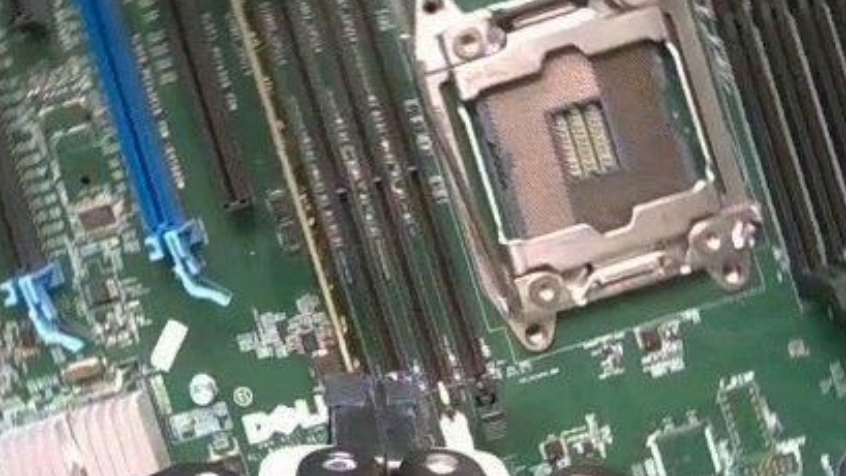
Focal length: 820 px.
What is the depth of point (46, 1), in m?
0.230
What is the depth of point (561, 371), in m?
0.225
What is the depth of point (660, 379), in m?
0.224
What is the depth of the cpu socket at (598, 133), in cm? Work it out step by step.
Actual span ≈ 7.5 cm
Edges: (456, 178), (716, 97)
Apparent span = sqrt((716 - 456)^2 + (178 - 97)^2) = 272 px
Depth = focal length * actual span / apparent span = 820 * 7.5 / 272 = 22.6 cm
